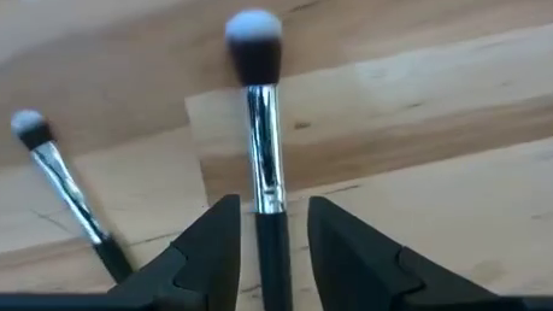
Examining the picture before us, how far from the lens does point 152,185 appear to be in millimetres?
146

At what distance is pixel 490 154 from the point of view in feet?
0.522

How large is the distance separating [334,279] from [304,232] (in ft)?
0.235

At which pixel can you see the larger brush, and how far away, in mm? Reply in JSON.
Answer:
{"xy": [262, 169], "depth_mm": 141}

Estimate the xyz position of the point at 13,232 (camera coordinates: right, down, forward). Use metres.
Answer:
(-0.102, 0.030, 0.143)

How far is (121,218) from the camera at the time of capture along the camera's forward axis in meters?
0.147

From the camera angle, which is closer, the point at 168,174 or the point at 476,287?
the point at 476,287

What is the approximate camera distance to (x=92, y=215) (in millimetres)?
145

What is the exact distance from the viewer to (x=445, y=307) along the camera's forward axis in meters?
0.051

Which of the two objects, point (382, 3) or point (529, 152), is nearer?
point (382, 3)

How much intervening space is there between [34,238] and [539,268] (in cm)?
20.8

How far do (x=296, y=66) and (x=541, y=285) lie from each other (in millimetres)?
142

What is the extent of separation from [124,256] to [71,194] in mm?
31

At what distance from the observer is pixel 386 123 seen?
0.151 metres

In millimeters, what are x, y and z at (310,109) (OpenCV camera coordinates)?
(12, -17, 146)

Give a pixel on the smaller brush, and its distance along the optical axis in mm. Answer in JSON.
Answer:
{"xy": [64, 183], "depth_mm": 141}

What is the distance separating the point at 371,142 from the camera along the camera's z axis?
15.2 centimetres

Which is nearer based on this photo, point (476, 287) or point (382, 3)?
point (476, 287)

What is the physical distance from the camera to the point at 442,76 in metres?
0.149
